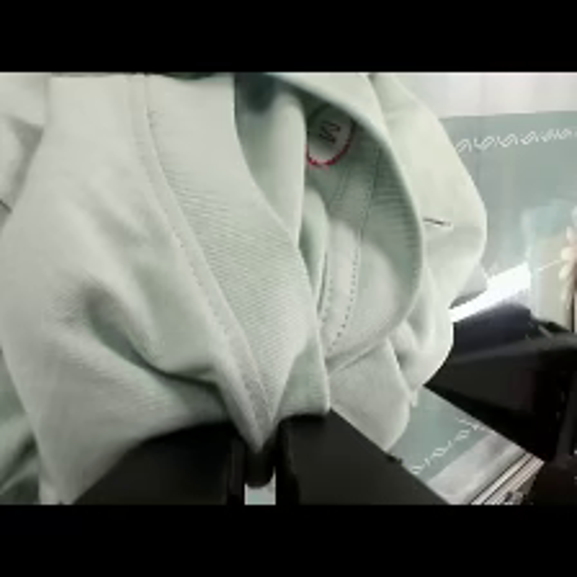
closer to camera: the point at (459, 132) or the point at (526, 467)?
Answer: point at (459, 132)
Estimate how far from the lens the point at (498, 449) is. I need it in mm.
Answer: 541
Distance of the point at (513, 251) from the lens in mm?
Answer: 491
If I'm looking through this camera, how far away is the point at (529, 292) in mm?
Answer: 527
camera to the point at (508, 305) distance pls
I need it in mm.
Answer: 503
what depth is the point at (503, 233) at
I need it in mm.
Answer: 472
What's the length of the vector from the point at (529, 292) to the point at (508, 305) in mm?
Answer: 38
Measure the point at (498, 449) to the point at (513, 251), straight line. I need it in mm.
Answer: 177
